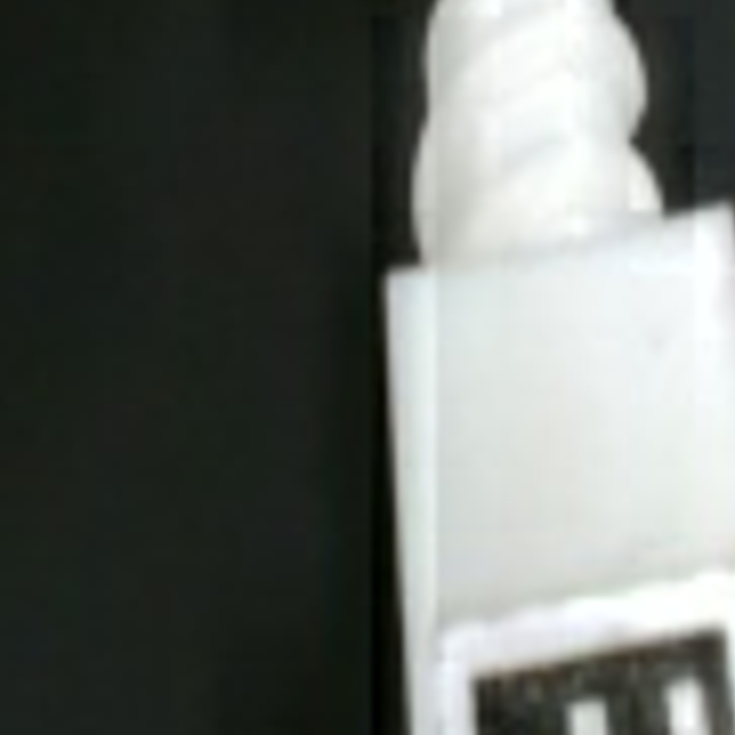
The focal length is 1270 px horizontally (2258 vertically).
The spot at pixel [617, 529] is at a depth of 10 cm.
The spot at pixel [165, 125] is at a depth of 15 cm.
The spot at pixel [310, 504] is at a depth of 14 cm.
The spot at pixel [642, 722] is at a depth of 9 cm.
